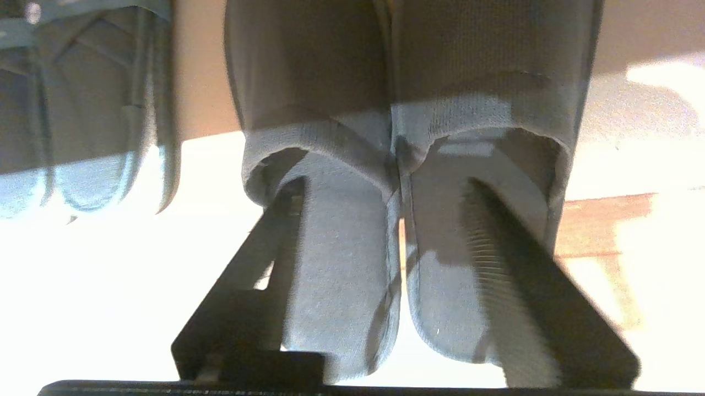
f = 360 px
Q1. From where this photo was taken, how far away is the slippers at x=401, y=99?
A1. 214 millimeters

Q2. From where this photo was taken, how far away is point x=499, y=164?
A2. 212 millimeters

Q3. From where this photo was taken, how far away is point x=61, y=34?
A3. 246 millimeters

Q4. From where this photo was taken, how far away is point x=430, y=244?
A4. 220 millimeters

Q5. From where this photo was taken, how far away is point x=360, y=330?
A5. 229 millimeters

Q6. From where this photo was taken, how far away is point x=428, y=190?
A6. 219 millimeters

